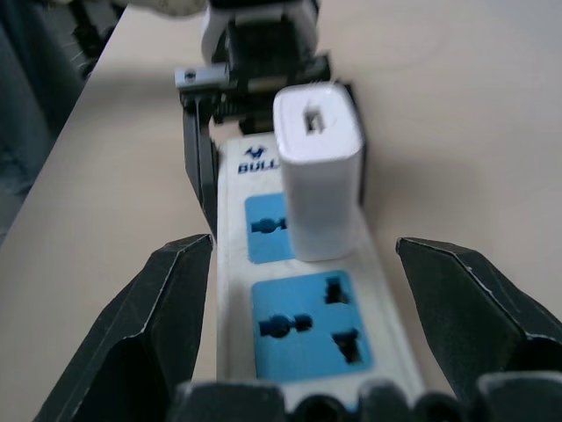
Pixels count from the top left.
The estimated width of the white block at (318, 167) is 2 cm.
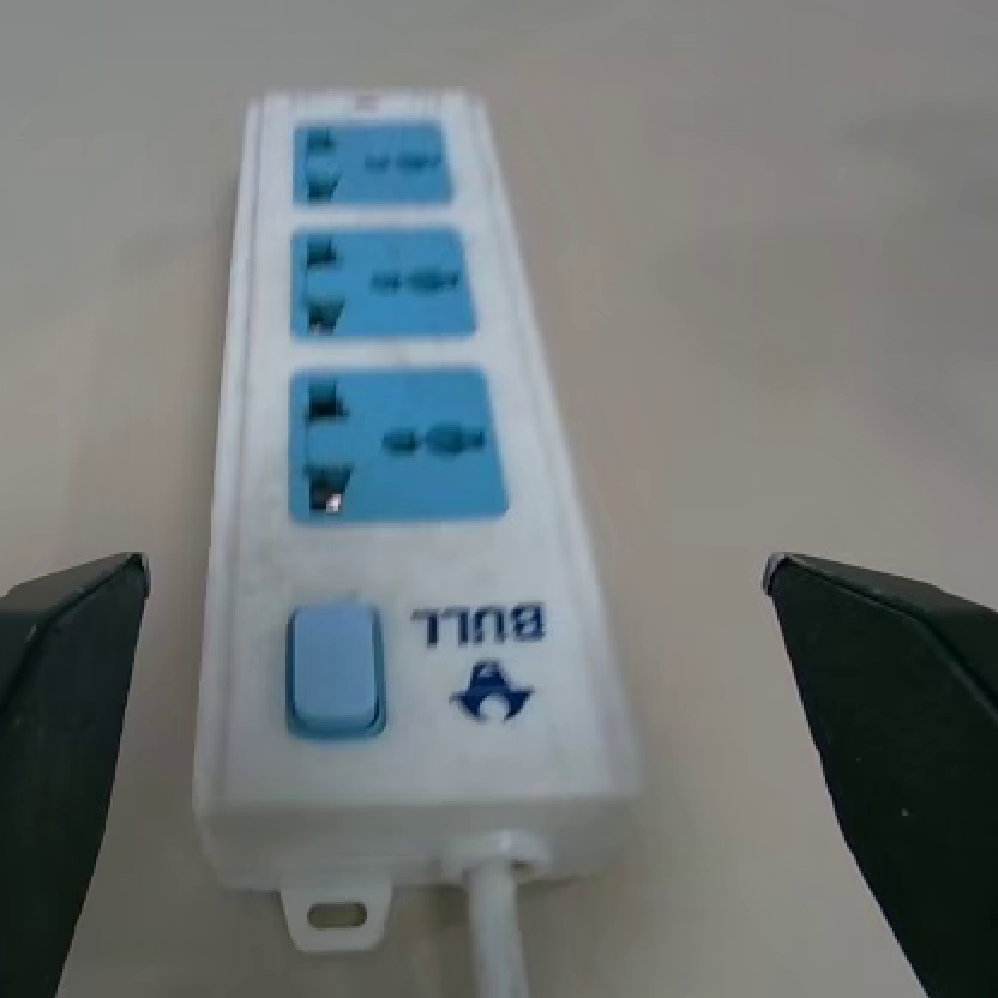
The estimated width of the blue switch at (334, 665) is 1 cm.
